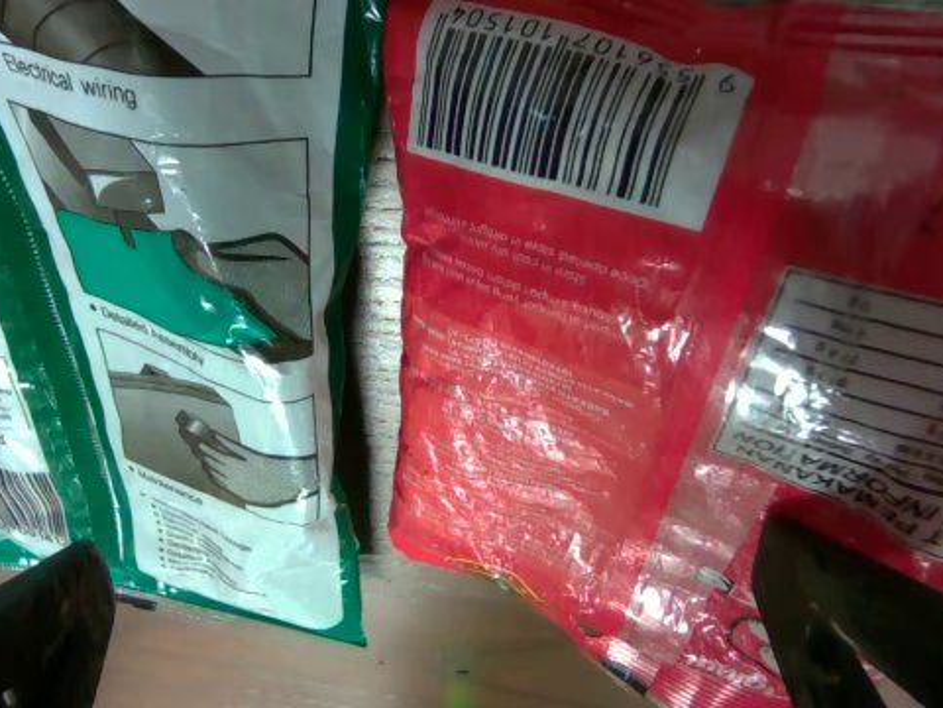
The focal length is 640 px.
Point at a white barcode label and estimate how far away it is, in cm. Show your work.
Location: (554, 107)
Edges: (417, 69), (726, 153)
Span in pixels = √((726 - 417)² + (153 - 69)²) = 320 px
Real span ≈ 4.2 cm
Depth = focal length · real span / span in pixels = 640 · 4.2 / 320 = 8.4 cm
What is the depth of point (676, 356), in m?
0.089
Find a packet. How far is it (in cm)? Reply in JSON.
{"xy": [71, 258], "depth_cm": 11.3}
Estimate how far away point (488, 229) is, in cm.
9.1
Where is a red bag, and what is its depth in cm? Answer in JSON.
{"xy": [725, 187], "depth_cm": 7.5}
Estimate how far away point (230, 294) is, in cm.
10.9
